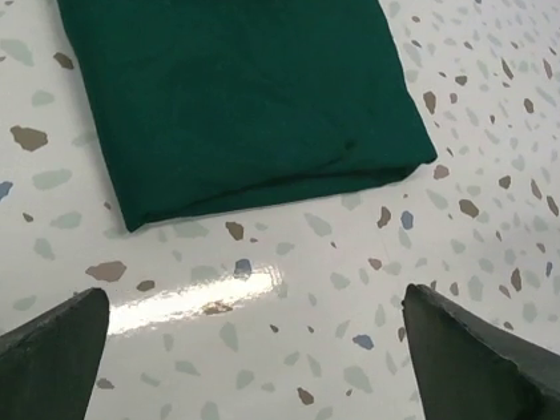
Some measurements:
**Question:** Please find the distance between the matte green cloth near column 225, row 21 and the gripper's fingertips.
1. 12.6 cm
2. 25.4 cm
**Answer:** 2.

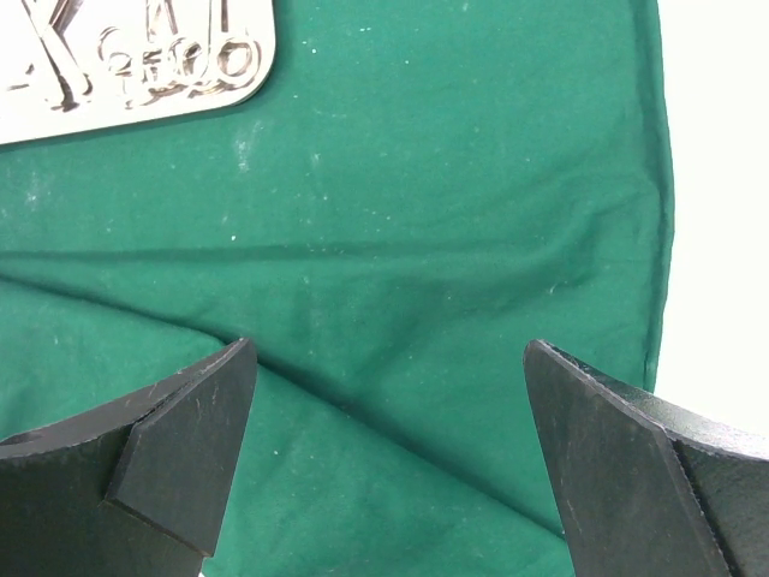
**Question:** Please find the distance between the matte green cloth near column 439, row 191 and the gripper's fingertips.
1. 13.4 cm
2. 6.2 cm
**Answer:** 1.

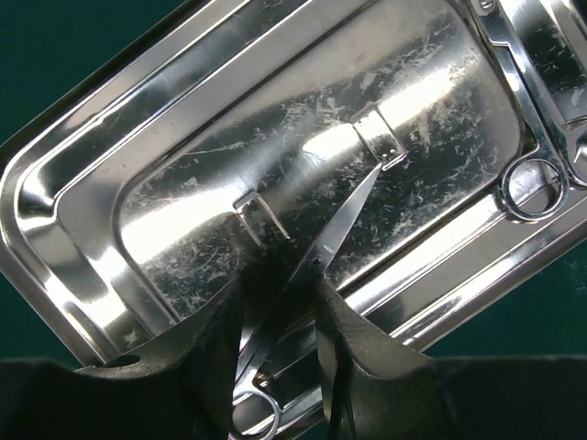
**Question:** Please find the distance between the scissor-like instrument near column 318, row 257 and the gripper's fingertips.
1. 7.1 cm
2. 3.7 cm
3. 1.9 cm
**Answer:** 3.

